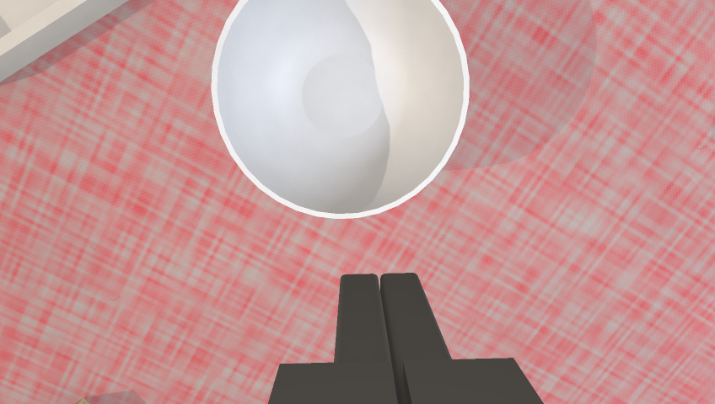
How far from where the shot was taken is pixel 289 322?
0.303 metres

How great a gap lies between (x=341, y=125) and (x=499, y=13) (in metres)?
0.123

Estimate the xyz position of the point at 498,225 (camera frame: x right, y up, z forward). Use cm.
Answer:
(10.2, -1.7, 28.8)

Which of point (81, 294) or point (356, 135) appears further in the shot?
point (81, 294)

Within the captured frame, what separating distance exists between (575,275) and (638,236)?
0.053 m

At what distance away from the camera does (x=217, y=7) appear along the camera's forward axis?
249 millimetres

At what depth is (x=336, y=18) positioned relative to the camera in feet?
0.786

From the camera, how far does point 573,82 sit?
26.6 centimetres

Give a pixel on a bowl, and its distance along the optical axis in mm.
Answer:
(340,99), 260 mm

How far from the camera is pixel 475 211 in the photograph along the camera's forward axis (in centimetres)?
28.5

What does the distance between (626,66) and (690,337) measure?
22.0cm

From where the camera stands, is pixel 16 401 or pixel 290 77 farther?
pixel 16 401

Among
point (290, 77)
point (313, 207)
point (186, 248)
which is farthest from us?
point (186, 248)

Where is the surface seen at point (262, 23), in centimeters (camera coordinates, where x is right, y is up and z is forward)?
(-5.3, 9.9, 22.2)

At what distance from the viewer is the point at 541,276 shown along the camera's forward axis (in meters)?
0.299

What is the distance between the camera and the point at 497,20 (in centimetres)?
25.5

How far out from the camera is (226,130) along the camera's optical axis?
0.213 metres

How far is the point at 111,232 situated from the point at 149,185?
0.046m
